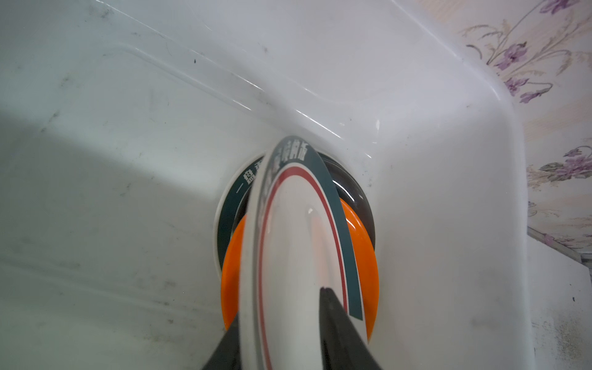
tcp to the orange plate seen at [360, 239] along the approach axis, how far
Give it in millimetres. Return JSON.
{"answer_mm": 72}
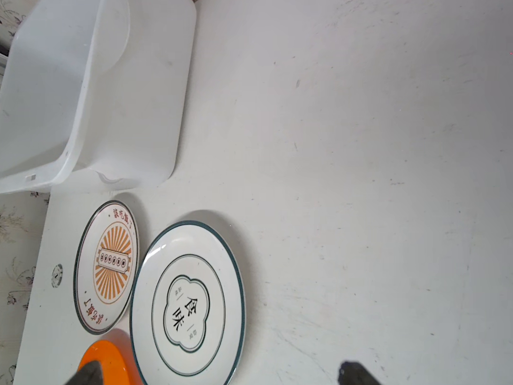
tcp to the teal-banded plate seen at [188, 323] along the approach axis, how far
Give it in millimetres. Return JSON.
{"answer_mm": 190}
